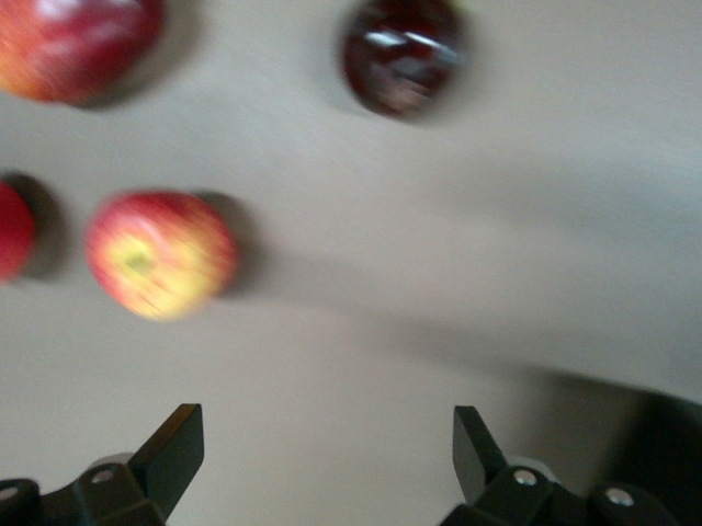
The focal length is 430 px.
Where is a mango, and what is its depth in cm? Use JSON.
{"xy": [77, 45], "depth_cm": 22.2}
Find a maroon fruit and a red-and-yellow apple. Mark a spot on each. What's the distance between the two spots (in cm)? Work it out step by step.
Maroon fruit: pixel (403, 56), depth ≈ 19.6 cm
Red-and-yellow apple: pixel (160, 255), depth ≈ 22.5 cm
Difference across the image ≈ 15.6 cm
Depth difference = 22.5 − 19.6 = 2.9 cm
Distance = √(difference across the image² + depth difference²) = √(15.6² + 2.9²) = 15.9 cm
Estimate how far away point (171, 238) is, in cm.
22.5
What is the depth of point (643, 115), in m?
0.226
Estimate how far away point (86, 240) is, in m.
0.303
